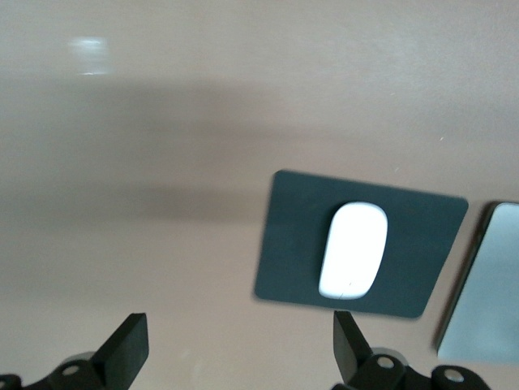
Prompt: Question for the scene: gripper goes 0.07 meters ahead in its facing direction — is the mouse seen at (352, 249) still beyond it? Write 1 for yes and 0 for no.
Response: 1

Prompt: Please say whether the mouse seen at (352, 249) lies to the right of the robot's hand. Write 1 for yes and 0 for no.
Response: 1

